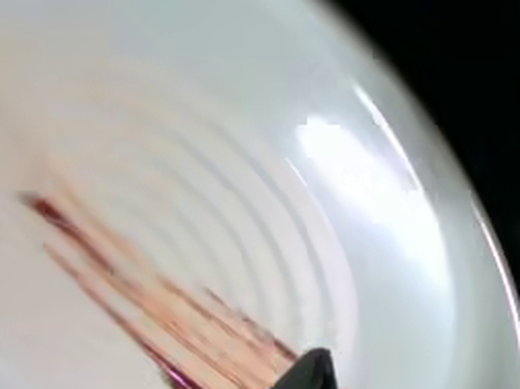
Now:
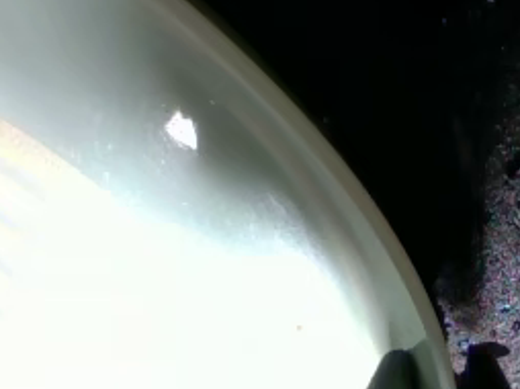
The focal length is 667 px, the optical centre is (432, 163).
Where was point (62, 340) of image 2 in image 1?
[377, 168]
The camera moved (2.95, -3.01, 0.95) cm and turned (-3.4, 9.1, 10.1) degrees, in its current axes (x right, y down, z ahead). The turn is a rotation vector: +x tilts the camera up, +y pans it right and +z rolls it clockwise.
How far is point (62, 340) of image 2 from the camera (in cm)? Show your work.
Same point in image 1: (377, 168)
Lens distortion: small
Without the rotation = (377, 168) rotated by (3.4, -9.1, -10.1) degrees = (267, 147)
Parallax in x = 267 - 62 = 205 px
Pixels from centre = 267 - 432 = -165 px
Depth = (focal length · move right - pixels from centre · move ahead) / parallax = (667 · 2.95 - (-165) · 0.95) / 205 = (1967.65 - (-156.75)) / 205 = 2124.4 / 205 = 10.4 cm
